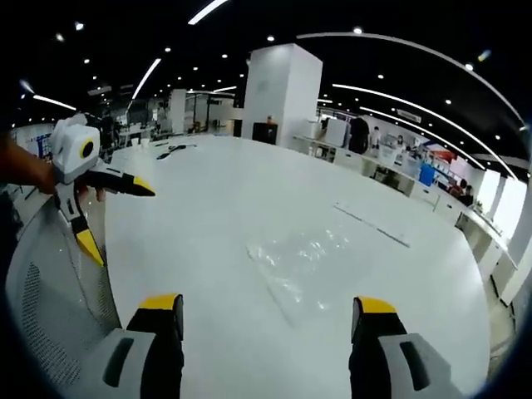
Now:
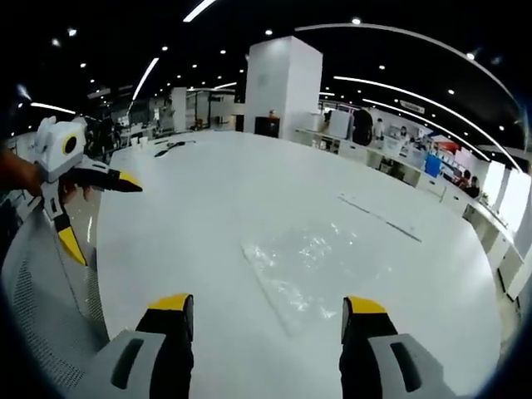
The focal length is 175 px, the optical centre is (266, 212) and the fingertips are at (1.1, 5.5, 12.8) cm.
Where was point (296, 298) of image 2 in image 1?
[298, 294]
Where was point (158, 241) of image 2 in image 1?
[166, 242]
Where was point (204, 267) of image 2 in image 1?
[211, 265]
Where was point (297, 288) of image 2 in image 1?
[297, 286]
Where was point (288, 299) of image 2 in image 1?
[291, 295]
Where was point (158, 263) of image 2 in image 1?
[166, 262]
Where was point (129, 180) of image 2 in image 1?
[142, 185]
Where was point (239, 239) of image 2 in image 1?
[243, 242]
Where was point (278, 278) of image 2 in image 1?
[280, 276]
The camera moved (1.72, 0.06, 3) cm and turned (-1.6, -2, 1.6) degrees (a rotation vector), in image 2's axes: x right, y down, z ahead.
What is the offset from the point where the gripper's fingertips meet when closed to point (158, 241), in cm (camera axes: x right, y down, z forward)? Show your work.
Same point in image 1: (166, 242)
Lens distortion: too large to triangulate
Estimated depth ≈ 27.0 cm
Right of the camera ≈ -19.4 cm
Down from the camera ≈ 5.1 cm
From the fingertips = (right, down, depth) - fingertips = (-19.4, 5.1, 27.0) - (1.1, 5.5, 12.8) = (-20.5, -0.4, 14.2) cm
Is that point where the fingertips would close? no
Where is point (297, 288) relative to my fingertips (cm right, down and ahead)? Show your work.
Same point in image 1: (297, 286)
Lens distortion: small
With the camera's turn undone = (297, 286) rotated by (1.6, 2, -1.6) degrees = (305, 280)
Shift in x = 305 - 297 = 8 px, too small to triangulate
Estimated depth ≈ 22.2 cm
Right of the camera ≈ 4.2 cm
Down from the camera ≈ 10.4 cm
From the fingertips = (right, down, depth) - fingertips = (4.2, 10.4, 22.2) - (1.1, 5.5, 12.8) = (3.1, 4.9, 9.4) cm
Is that point where the fingertips would close? no
